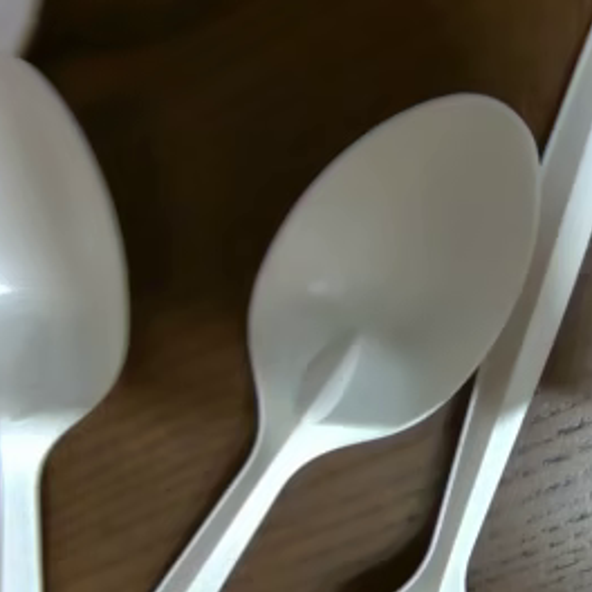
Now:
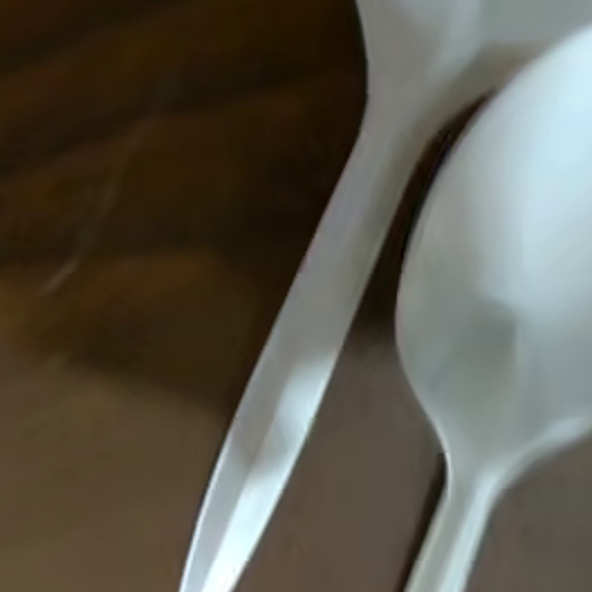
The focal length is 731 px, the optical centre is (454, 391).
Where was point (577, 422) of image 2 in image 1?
[82, 402]
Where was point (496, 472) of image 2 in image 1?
[34, 452]
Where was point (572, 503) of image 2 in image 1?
[137, 494]
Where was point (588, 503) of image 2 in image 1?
[151, 495]
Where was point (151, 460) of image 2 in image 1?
out of view
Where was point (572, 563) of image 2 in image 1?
[153, 558]
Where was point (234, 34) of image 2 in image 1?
out of view
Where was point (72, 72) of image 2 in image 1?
out of view
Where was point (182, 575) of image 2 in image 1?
out of view
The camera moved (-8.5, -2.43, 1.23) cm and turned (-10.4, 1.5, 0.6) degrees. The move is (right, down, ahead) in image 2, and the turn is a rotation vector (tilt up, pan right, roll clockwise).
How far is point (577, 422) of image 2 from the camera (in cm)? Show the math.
Match in image 1: (82, 402)
Lens distortion: small
With the camera's turn undone = (82, 402) rotated by (10.4, -1.5, -0.6) degrees = (52, 272)
Disparity in x = 52 - 577 = -525 px
Pixels from centre = 52 - 454 = -402 px
Depth = (focal length * move right - pixels from centre * move ahead) / disparity = (731 * (-8.5) - (-402) * 1.23) / (-525) = (-6213.5 - (-494.46)) / (-525) = -5719.04 / (-525) = 10.9 cm
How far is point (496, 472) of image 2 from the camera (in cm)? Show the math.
Match in image 1: (34, 452)
Lens distortion: small
With the camera's turn undone = (34, 452) rotated by (10.4, -1.5, -0.6) degrees = (8, 323)
Disparity in x = 8 - 496 = -488 px
Pixels from centre = 8 - 454 = -446 px
Depth = (focal length * move right - pixels from centre * move ahead) / disparity = (731 * (-8.5) - (-446) * 1.23) / (-488) = (-6213.5 - (-548.58)) / (-488) = -5664.92 / (-488) = 11.6 cm
